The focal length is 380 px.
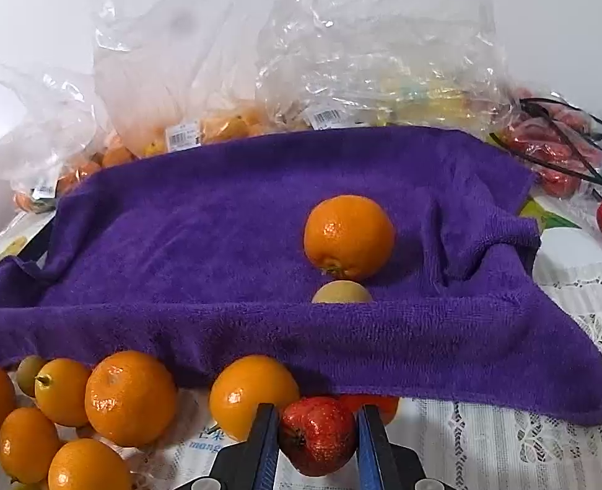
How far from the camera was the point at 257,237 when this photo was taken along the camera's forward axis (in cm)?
24.5

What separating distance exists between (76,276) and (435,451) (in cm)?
26.7

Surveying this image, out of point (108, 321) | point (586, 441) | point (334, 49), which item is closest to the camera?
point (586, 441)

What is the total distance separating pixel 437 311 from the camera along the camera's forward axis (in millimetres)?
120

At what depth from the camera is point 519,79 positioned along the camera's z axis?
1.283ft

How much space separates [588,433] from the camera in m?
0.103

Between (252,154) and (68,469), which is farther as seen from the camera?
(252,154)

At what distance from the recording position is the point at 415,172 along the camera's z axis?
272 mm

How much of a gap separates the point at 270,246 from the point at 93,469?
160 mm

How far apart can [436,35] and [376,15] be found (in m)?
0.044

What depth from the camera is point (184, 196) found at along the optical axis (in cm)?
32.3

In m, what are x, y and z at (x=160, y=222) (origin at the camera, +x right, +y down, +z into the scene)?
(-0.112, -0.021, 0.293)

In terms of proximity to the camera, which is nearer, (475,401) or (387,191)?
(475,401)

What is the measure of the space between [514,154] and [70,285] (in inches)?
13.57

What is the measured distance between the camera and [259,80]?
0.331m

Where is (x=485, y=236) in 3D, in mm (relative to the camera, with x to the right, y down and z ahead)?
(80, -6, 153)

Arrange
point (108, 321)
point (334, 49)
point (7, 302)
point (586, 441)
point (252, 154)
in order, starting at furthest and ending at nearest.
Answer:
point (252, 154)
point (334, 49)
point (7, 302)
point (108, 321)
point (586, 441)

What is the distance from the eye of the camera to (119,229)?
30.1 centimetres

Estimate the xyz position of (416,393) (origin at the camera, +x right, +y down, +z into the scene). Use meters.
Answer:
(0.044, 0.056, 0.133)

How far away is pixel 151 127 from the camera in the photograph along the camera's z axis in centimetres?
39.6

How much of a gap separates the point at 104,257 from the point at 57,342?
0.358 ft

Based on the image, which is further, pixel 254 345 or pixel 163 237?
pixel 163 237

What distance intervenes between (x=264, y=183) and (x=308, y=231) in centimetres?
13.4
